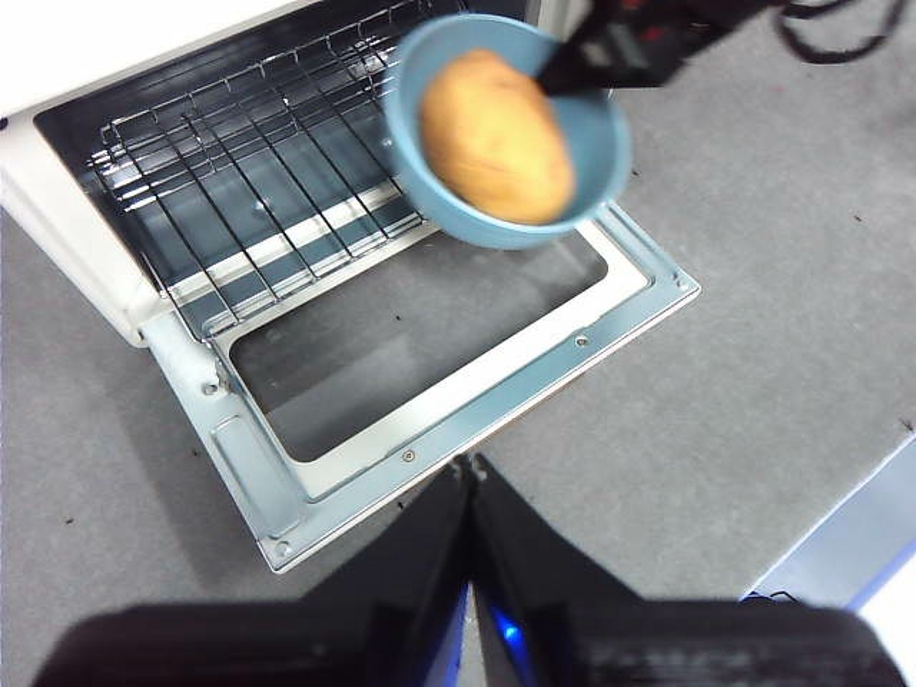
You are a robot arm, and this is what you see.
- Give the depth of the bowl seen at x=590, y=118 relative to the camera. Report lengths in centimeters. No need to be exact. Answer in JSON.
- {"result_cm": 36}
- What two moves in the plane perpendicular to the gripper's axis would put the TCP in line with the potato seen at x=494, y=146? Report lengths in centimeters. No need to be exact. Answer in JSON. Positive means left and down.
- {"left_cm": -1, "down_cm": -5}
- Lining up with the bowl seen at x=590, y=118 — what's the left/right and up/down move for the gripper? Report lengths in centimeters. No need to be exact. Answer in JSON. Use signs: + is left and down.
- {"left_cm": -7, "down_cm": -6}
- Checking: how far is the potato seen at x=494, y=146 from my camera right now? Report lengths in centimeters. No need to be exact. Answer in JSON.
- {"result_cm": 33}
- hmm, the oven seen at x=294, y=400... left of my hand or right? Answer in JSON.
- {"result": "left"}
